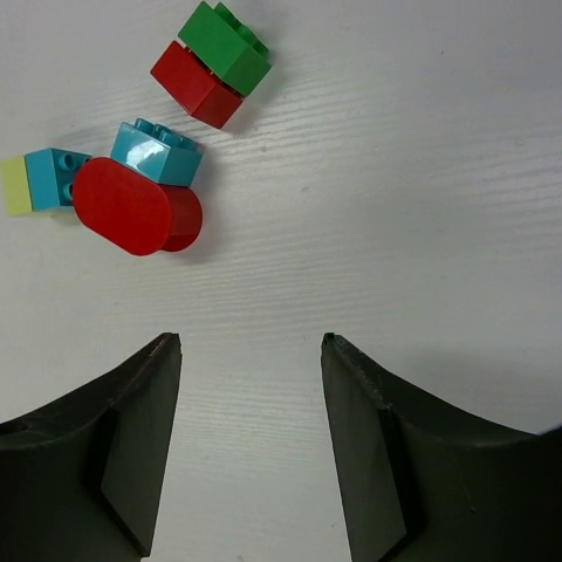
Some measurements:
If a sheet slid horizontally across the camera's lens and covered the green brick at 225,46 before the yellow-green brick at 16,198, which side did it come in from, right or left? right
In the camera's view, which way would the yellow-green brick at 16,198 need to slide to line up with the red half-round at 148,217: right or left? right
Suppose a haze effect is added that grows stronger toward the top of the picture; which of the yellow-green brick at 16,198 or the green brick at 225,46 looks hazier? the green brick
